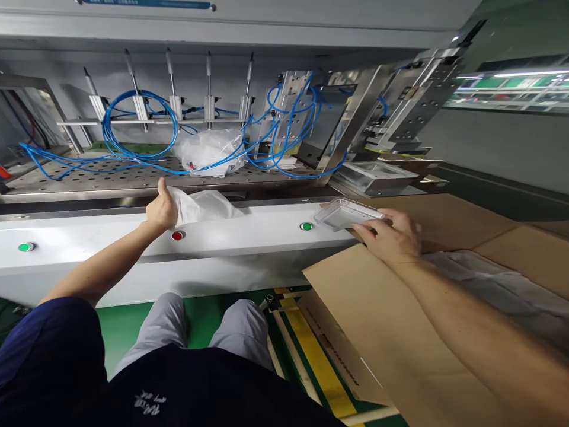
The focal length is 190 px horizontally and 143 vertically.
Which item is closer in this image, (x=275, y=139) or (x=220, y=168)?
(x=220, y=168)

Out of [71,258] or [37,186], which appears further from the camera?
[37,186]

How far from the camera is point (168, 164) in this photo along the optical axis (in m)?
0.632

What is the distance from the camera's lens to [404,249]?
1.487ft

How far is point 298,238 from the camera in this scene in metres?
0.589

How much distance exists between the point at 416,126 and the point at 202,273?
103.1cm

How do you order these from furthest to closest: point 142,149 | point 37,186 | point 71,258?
point 142,149
point 37,186
point 71,258

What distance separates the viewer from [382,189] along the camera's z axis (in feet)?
2.566

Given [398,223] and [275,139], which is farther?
[275,139]

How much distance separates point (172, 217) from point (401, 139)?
71.9 cm

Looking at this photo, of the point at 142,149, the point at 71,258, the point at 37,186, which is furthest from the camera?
the point at 142,149

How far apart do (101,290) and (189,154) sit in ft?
2.026

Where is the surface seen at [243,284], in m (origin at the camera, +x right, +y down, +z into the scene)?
(-0.222, 0.533, 1.057)

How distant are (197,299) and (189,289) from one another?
0.239 metres

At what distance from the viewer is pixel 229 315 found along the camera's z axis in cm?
68.5

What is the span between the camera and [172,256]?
41.9 centimetres

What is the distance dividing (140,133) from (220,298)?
4.785 feet

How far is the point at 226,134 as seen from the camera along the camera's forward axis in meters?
0.588

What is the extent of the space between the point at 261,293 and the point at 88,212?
1.255m

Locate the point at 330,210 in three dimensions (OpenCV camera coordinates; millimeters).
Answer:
(112, -13, 580)

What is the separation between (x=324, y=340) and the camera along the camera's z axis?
0.813 metres

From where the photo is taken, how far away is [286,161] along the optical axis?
757 millimetres

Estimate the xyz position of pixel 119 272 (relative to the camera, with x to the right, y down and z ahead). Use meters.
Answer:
(-0.296, 0.149, 0.267)
